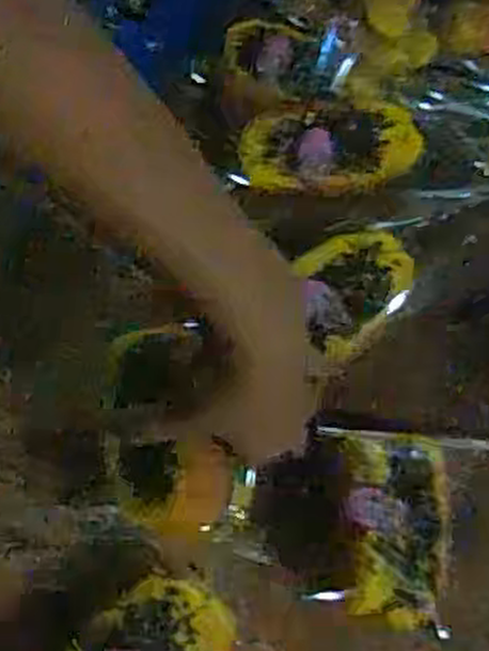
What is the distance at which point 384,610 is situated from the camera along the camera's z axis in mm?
516

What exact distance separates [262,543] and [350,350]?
0.139 meters

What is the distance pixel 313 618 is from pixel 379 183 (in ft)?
0.968

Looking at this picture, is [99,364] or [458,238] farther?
[458,238]

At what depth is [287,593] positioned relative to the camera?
1.721ft

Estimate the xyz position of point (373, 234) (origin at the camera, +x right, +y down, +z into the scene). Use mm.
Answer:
(90, -65, 599)

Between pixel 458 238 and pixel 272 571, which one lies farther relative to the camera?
pixel 458 238

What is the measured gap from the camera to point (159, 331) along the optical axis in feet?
1.595

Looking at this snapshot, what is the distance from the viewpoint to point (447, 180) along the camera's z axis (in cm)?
61.2

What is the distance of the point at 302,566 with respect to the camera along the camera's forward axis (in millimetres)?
520

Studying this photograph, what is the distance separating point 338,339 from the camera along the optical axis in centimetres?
56.9

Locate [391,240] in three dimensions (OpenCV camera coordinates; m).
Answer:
(0.102, -0.060, 0.599)

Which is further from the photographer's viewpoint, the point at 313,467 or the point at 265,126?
the point at 265,126

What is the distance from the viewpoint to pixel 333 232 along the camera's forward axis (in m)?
0.599

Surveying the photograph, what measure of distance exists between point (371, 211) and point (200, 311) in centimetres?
18.0

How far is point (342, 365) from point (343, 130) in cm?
17.2

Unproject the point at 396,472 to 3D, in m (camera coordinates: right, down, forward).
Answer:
(0.091, 0.088, 0.530)

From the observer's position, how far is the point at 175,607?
0.504m

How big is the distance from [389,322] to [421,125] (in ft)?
0.483

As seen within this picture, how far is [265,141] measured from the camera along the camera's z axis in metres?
0.603

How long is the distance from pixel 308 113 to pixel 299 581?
31.6 centimetres
